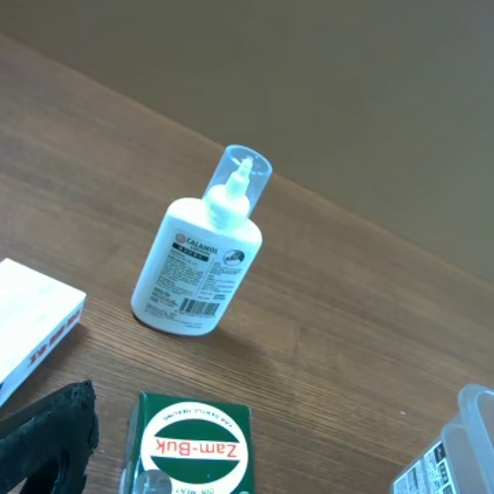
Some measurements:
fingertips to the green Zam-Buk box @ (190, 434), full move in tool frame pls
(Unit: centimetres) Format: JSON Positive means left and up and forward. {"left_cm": 6.6, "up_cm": -12.0, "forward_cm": 9.7}
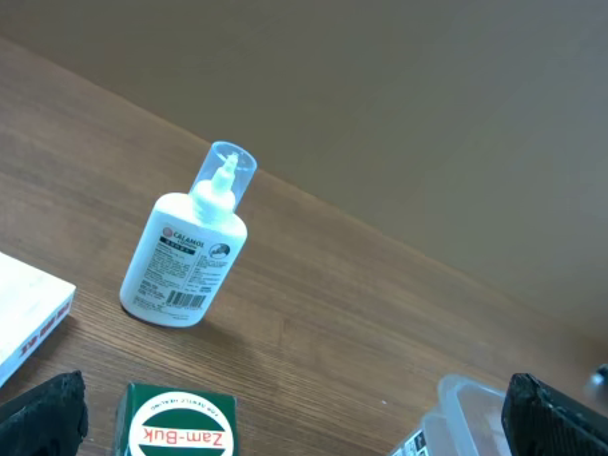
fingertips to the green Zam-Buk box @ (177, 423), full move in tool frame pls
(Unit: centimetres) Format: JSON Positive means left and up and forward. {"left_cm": 6.6, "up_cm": -12.0, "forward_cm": 9.7}
